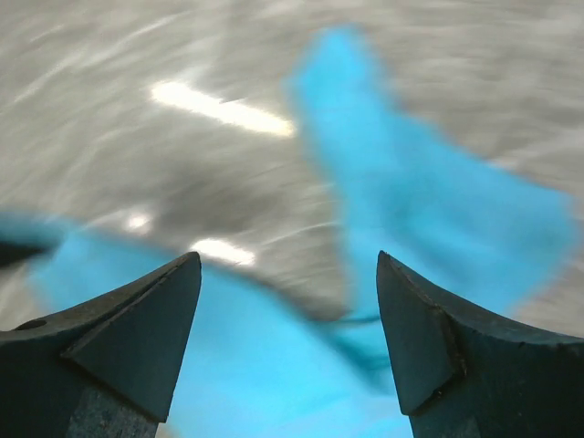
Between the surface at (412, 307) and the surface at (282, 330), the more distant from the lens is the surface at (282, 330).
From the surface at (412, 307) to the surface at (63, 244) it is three hundred fifty-six millimetres.
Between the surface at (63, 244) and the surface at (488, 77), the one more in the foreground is the surface at (488, 77).
